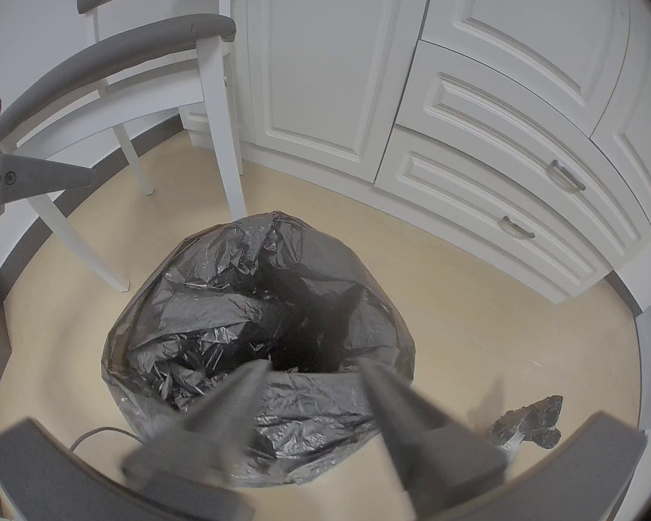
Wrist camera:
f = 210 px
Q1. Judging from the image, how far is the spot at pixel (405,237) from the spot at pixel (263,78)?
[a] 332.1 centimetres [b] 104.0 centimetres [c] 58.2 centimetres [d] 185.8 centimetres
A1. [c] 58.2 centimetres

Q2. Is it more than 25 centimetres from the camera to the spot at pixel (411,302)?
[a] No [b] Yes
A2. [b] Yes

Q3. Say the depth of the spot at pixel (263,78).
[a] 169.1 centimetres [b] 41.5 centimetres [c] 341.3 centimetres [d] 83.8 centimetres
A3. [b] 41.5 centimetres

Q4. The spot at pixel (415,206) farther than the spot at pixel (267,235) by?
[a] 35.0 centimetres [b] 23.5 centimetres [c] 52.3 centimetres
A4. [a] 35.0 centimetres

